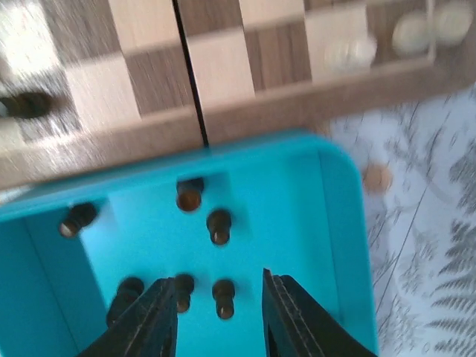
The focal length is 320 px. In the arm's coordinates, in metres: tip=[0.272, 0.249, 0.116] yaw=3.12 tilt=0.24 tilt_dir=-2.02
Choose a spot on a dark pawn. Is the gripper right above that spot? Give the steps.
Dark pawn: at (26, 105)
Where the gripper would land: (210, 198)
Error right in the image ~ -0.083 m
Error up in the image ~ 0.057 m
Image right, in the arm's axes = (cos(yaw), sin(yaw)) = (cos(3.12), sin(3.12)) = (-1.000, 0.022)
Image up, in the arm's axes = (-sin(yaw), cos(yaw)) = (-0.022, -1.000)
Move = error right * image right + error up * image up = -0.083 * (-1.000, 0.022) + 0.057 * (-0.022, -1.000) = (0.082, -0.059) m
Target = tip + move = (0.272, 0.249) + (0.082, -0.059) = (0.354, 0.190) m
Distance to move = sqrt(0.082**2 + (-0.059)**2) = 0.101 m
Lined up (within 0.02 m)? 0.101 >= 0.02, so no
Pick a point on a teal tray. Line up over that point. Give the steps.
Teal tray: at (43, 279)
Where the gripper would land: (210, 198)
Error right in the image ~ -0.107 m
Error up in the image ~ -0.049 m
Image right, in the arm's axes = (cos(yaw), sin(yaw)) = (cos(3.12), sin(3.12)) = (-1.000, 0.022)
Image up, in the arm's axes = (-sin(yaw), cos(yaw)) = (-0.022, -1.000)
Move = error right * image right + error up * image up = -0.107 * (-1.000, 0.022) + (-0.049) * (-0.022, -1.000) = (0.108, 0.047) m
Target = tip + move = (0.272, 0.249) + (0.108, 0.047) = (0.380, 0.296) m
Distance to move = sqrt(0.108**2 + 0.047**2) = 0.118 m
Lined up before moving (within 0.02 m)? 0.118 >= 0.02, so no
